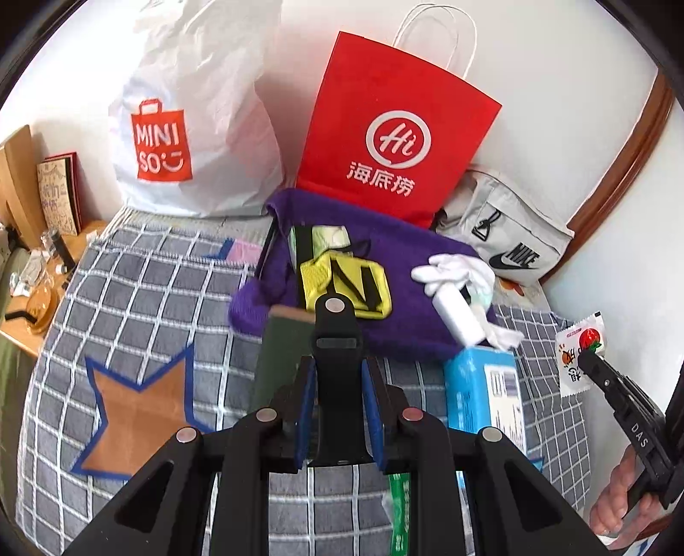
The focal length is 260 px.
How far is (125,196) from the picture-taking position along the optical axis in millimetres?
281

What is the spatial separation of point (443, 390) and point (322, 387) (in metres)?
0.234

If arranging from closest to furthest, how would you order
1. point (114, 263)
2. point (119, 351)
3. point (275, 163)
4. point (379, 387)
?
point (379, 387) < point (119, 351) < point (114, 263) < point (275, 163)

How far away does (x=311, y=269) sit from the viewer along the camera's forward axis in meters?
0.274

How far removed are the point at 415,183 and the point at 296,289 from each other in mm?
225

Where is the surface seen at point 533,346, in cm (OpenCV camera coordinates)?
(36.5, 12.3, 39.3)

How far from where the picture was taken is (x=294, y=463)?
0.197ft

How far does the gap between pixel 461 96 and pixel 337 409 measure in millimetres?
356

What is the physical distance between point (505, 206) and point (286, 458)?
1.536 feet

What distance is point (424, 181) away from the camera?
352 millimetres

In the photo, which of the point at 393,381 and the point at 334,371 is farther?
the point at 393,381

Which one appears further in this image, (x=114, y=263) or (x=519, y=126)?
(x=519, y=126)

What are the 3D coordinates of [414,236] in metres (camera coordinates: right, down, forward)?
(0.114, -0.067, 0.407)

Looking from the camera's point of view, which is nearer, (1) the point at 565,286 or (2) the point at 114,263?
(2) the point at 114,263

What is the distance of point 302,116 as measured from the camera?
36.1 cm

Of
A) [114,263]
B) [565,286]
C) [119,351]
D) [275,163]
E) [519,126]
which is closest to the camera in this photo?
[119,351]

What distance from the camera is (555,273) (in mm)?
606

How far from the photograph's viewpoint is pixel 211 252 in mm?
295

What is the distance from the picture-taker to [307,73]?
0.312m

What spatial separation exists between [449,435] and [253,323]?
0.207 metres

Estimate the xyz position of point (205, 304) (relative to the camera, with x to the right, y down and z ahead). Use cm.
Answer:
(-14.5, 2.7, 25.4)

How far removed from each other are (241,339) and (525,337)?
1.561 ft

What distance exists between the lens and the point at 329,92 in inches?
10.18
